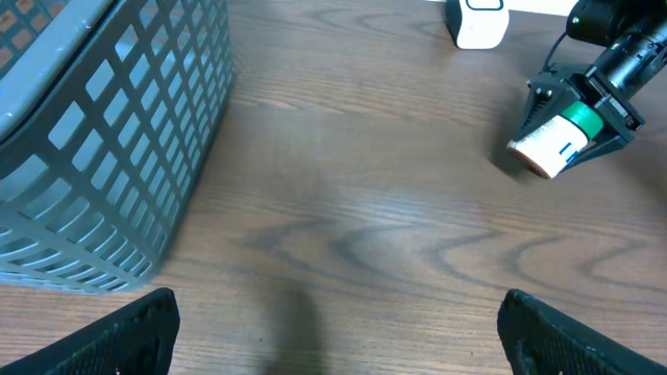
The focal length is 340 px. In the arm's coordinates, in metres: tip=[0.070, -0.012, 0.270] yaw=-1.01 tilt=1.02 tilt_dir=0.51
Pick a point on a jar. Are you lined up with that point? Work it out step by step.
Jar: pixel (550, 143)
Spot straight below the gripper: (309, 373)
Offset right in the picture: about 0.253 m
Offset up in the picture: about 0.221 m
Picture right, in the arm's axes = (cos(yaw), sin(yaw)) = (cos(-1.01), sin(-1.01)) = (0.532, -0.847)
Picture up, in the arm's axes = (-sin(yaw), cos(yaw)) = (0.847, 0.532)
Move = offset right * picture right + offset up * picture up = 0.253 * (0.532, -0.847) + 0.221 * (0.847, 0.532) = (0.322, -0.097) m
Goal = tip + move = (0.070, -0.012) + (0.322, -0.097) = (0.392, -0.109) m
Length of the move = sqrt(0.322^2 + (-0.097)^2) = 0.336 m
Lined up (within 0.02 m)? 0.336 >= 0.02, so no
